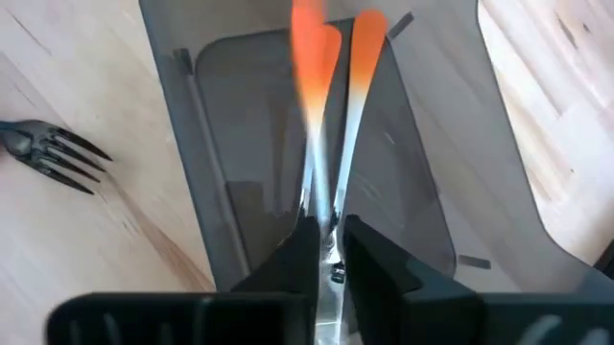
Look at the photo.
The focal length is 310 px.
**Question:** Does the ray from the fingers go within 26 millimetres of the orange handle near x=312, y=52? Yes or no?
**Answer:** no

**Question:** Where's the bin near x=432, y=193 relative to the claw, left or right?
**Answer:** right

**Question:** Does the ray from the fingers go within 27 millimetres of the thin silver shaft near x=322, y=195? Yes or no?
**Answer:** yes

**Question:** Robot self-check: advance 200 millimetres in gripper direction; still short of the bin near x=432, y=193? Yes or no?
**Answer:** no

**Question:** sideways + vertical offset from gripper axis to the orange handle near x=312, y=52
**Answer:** 7 millimetres to the left, 59 millimetres up

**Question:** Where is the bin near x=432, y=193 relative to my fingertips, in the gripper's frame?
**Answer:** 68 millimetres to the right, 23 millimetres down, 82 millimetres forward

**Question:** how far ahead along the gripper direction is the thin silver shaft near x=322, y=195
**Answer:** 56 millimetres

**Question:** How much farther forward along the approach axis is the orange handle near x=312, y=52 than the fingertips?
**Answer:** 93 millimetres

